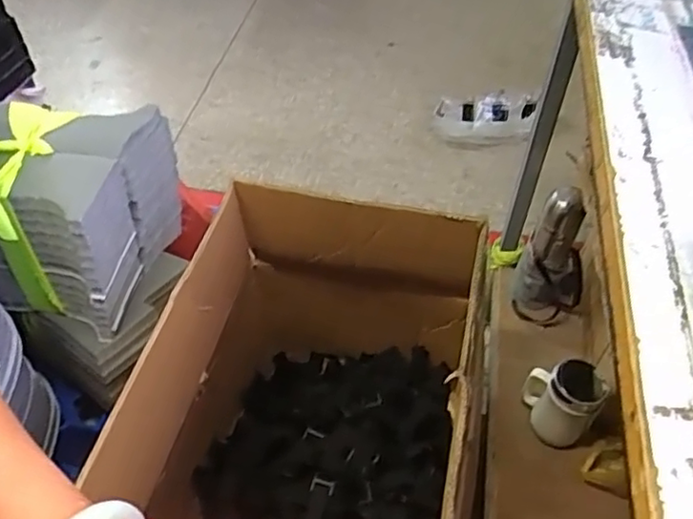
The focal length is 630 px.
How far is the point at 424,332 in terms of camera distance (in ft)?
3.316

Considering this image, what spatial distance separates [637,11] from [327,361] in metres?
0.735

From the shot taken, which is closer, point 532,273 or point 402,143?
point 532,273

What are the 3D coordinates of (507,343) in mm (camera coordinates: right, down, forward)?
(277, 145, 1079)

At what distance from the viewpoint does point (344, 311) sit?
1020 millimetres

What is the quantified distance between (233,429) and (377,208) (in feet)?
1.553

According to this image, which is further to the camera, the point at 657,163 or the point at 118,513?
the point at 657,163

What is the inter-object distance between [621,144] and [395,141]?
3.784 feet

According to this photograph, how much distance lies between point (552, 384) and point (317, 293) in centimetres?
37.6

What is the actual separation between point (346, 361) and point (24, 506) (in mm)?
875

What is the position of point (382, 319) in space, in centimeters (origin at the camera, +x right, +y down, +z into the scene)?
(5.8, 9.6, 100.8)

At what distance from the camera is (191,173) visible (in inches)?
62.95

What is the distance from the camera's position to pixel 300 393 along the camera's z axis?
3.316 ft

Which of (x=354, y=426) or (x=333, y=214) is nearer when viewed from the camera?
(x=333, y=214)

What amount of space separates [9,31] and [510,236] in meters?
0.917

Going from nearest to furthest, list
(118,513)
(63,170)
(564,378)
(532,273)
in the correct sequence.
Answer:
(118,513) → (63,170) → (564,378) → (532,273)

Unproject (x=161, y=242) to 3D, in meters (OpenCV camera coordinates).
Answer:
(-0.282, -0.025, 0.956)

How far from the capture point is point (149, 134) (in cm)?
86.0

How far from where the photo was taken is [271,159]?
1.655m

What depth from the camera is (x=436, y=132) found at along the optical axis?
1.665m

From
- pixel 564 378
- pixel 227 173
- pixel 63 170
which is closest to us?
pixel 63 170

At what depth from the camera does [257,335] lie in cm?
107.1

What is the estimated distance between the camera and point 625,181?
0.480 m
